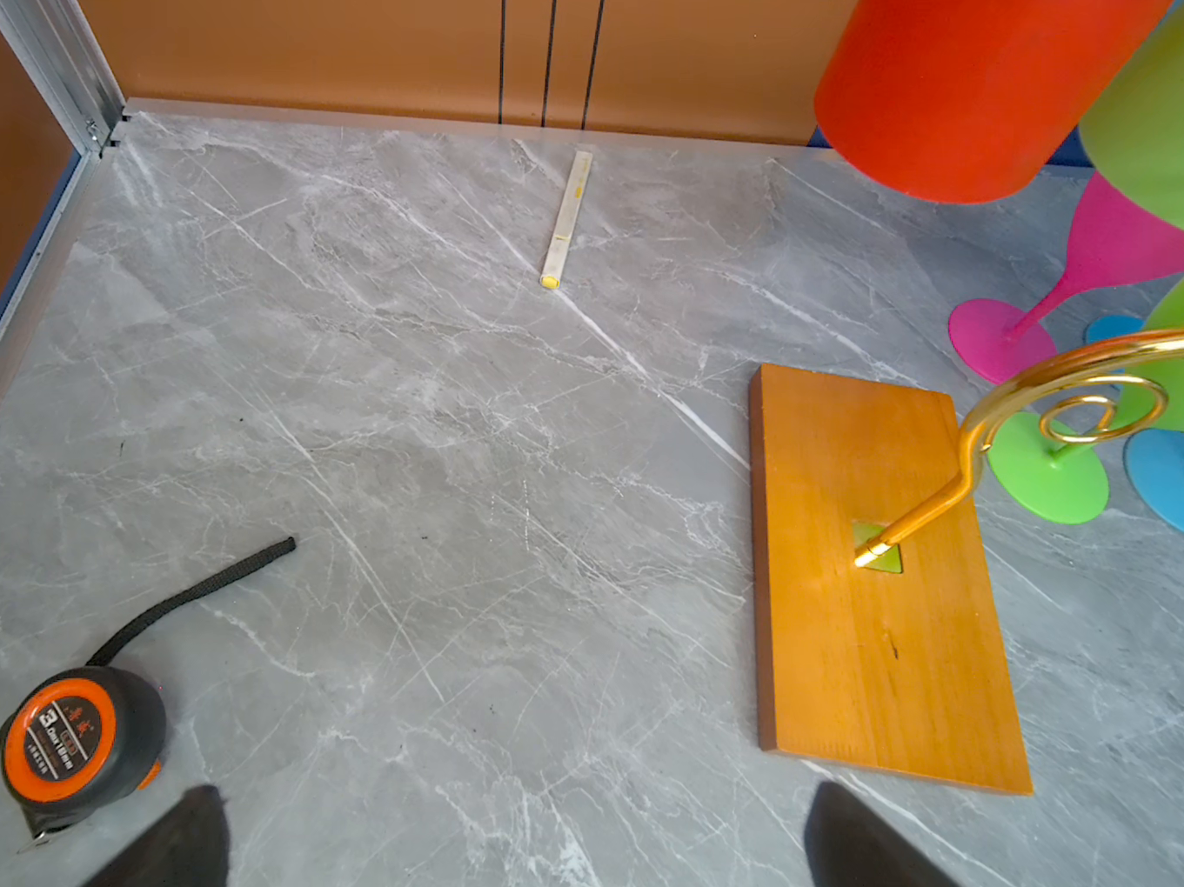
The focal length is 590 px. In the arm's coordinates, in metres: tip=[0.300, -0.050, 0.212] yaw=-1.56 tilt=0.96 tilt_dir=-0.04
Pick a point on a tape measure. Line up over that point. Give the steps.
Tape measure: at (84, 735)
Going straight down, the gripper lands at: (485, 821)
Offset right in the image ≈ -0.168 m
Offset up in the image ≈ 0.032 m
Image right, in the arm's axes = (cos(yaw), sin(yaw)) = (cos(-1.56), sin(-1.56)) = (0.011, -1.000)
Image up, in the arm's axes = (-sin(yaw), cos(yaw)) = (1.000, 0.011)
Move = offset right × image right + offset up × image up = -0.168 × (0.011, -1.000) + 0.032 × (1.000, 0.011) = (0.030, 0.168) m
Goal = tip + move = (0.300, -0.050) + (0.030, 0.168) = (0.330, 0.118) m
Length of the move = √(0.030² + 0.168²) = 0.171 m
Lined up already (within 0.02 m)? 0.171 ≥ 0.02, so no
